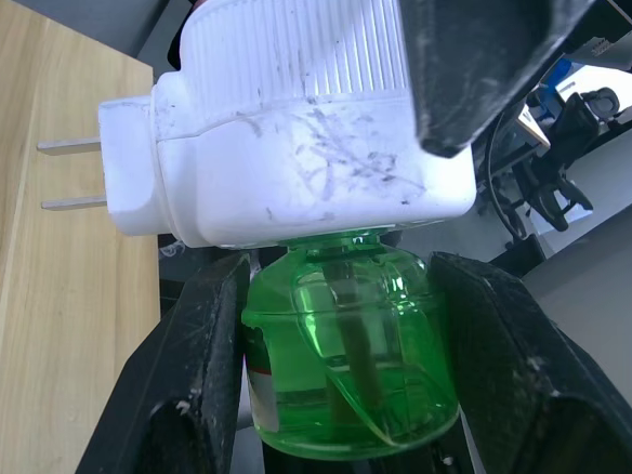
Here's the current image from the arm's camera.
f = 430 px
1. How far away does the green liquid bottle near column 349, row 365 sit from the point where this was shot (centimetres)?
I'd estimate 7.5 cm.
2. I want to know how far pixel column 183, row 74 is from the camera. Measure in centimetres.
That's 8.1 cm.
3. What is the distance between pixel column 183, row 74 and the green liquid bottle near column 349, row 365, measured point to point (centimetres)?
approx 6.2 cm
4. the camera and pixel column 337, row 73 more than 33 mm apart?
Yes.
